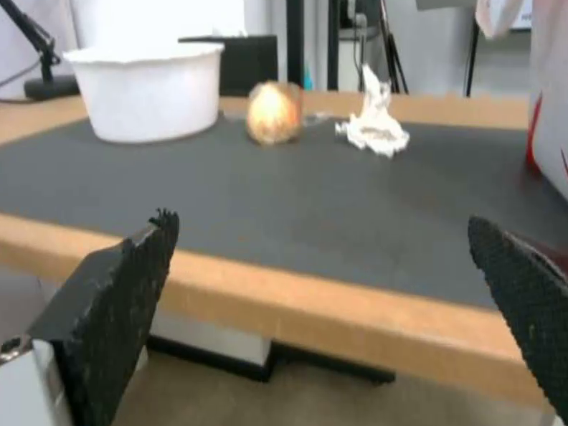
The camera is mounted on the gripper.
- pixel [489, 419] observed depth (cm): 106.7
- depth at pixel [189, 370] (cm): 123.9
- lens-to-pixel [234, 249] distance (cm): 29.0
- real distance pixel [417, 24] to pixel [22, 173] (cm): 278.5
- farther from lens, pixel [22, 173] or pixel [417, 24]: pixel [417, 24]
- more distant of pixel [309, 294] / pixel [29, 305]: pixel [29, 305]
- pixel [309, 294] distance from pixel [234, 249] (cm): 7.7
